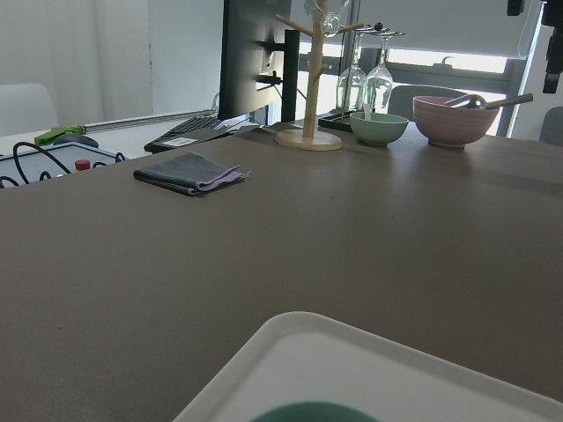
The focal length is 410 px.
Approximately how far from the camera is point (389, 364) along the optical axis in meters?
0.29

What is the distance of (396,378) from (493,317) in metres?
0.13

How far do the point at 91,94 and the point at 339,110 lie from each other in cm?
181.1

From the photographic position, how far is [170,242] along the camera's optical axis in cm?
43.6

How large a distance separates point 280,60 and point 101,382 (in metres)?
1.12

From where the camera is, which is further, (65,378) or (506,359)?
(506,359)

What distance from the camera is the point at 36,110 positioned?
1890 millimetres

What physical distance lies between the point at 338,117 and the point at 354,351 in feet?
3.17

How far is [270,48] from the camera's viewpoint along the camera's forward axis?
111.4cm

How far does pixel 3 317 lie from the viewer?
307 millimetres

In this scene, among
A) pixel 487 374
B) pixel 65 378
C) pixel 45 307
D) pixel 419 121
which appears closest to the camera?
pixel 65 378

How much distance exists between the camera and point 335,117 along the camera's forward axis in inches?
46.11

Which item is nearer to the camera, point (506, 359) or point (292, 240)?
point (506, 359)

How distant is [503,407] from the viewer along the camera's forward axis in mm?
260

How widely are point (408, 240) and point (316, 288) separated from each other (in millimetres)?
162

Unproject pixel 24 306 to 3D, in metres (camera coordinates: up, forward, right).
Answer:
(-0.075, 0.322, -0.203)

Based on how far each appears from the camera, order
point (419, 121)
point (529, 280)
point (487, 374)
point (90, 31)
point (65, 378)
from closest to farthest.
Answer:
point (65, 378)
point (487, 374)
point (529, 280)
point (419, 121)
point (90, 31)

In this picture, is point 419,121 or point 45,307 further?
point 419,121

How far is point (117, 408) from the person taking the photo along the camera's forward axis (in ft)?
0.79

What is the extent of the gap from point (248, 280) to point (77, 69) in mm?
2505

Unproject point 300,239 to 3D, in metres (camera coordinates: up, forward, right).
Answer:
(-0.032, 0.467, 0.022)

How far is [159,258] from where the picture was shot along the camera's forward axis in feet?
1.32

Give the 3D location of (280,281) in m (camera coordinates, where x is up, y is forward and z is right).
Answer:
(-0.066, 0.382, -0.001)
